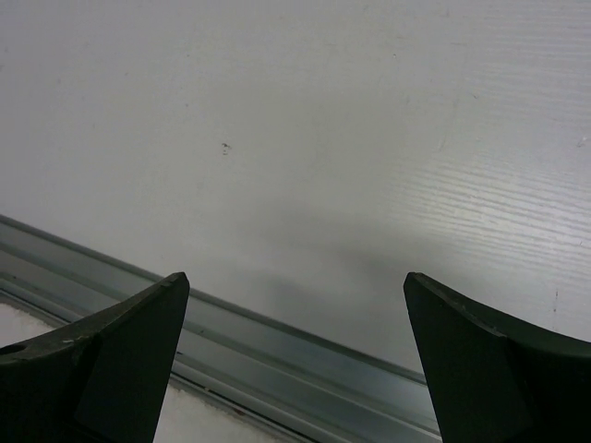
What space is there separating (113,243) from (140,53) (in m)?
0.17

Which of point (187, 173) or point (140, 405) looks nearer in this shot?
point (140, 405)

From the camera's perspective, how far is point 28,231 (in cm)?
36.4

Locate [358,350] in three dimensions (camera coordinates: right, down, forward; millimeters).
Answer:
(39, 85, 243)

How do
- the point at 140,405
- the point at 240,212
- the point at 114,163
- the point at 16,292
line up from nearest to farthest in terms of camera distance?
1. the point at 140,405
2. the point at 240,212
3. the point at 114,163
4. the point at 16,292

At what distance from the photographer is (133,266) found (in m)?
0.31

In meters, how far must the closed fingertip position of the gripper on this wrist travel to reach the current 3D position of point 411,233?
0.11

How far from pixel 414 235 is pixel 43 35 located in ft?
1.35

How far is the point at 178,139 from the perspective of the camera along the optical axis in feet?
0.99

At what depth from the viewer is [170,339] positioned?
5.12 inches

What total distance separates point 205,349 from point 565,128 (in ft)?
0.94

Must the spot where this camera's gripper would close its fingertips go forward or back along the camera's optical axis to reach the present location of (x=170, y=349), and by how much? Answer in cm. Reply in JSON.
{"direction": "back", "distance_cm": 1.9}

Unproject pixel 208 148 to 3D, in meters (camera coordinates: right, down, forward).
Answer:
(-0.073, -0.061, 0.290)

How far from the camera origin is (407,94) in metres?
0.24

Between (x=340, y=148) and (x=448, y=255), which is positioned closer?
(x=448, y=255)

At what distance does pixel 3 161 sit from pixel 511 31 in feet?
1.55

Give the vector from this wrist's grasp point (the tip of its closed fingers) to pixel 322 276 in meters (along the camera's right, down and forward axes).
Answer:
(0.018, 0.013, 0.105)

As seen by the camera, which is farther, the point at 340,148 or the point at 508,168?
the point at 340,148

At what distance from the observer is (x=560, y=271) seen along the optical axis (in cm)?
20.4

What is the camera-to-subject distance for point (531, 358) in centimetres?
6.7

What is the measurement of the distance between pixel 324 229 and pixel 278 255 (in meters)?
0.04

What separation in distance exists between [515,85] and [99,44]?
35.2 centimetres

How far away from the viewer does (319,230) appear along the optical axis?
0.838 ft

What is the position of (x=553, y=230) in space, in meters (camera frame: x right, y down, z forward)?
(0.146, 0.004, 0.206)

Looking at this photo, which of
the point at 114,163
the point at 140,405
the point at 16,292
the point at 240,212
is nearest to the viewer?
the point at 140,405

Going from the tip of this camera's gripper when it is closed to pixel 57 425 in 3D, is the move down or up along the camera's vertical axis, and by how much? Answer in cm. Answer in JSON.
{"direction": "down", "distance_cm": 1.7}

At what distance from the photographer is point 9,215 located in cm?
37.4
